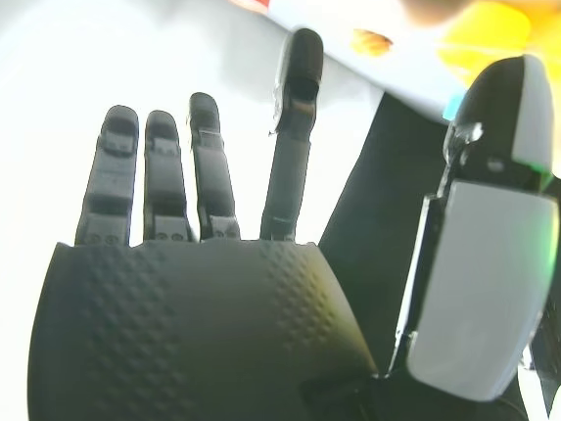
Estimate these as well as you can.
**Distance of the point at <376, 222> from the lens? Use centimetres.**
70.2 cm.

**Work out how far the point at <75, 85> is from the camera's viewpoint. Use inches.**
11.3 in.

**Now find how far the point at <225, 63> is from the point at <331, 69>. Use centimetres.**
20.4 cm.

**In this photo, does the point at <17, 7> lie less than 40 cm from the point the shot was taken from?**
Yes.

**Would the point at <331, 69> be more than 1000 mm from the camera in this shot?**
No.

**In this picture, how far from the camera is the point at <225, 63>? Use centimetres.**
38.5 cm.

